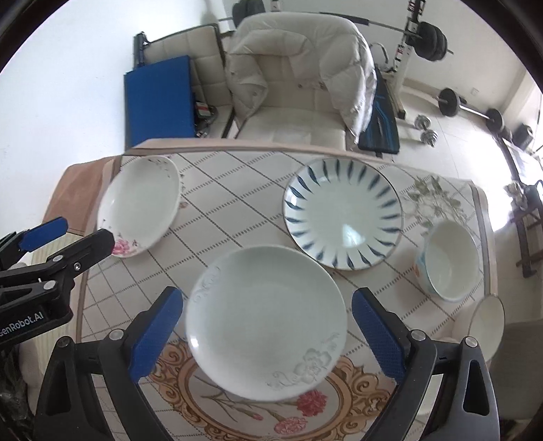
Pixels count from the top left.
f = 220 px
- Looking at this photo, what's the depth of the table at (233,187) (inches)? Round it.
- 14 inches
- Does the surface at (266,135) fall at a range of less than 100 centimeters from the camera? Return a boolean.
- True
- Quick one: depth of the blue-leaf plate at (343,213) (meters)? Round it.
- 0.32 meters
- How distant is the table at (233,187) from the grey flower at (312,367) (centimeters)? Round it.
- 30 centimeters
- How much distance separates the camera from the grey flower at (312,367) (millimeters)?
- 213 millimeters
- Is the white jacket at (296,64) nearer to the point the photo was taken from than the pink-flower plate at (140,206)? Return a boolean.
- False
